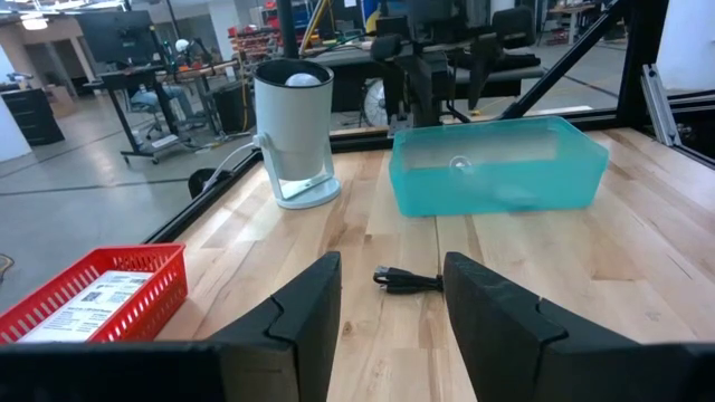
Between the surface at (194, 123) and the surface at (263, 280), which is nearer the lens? surface at (263, 280)
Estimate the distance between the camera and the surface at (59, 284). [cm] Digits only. 44.4
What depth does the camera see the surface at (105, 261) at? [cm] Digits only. 49.7
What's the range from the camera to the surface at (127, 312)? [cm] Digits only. 37.8
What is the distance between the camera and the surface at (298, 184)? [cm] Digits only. 73.2
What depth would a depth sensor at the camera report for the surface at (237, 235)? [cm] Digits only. 62.8
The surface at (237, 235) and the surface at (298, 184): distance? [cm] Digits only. 16.6
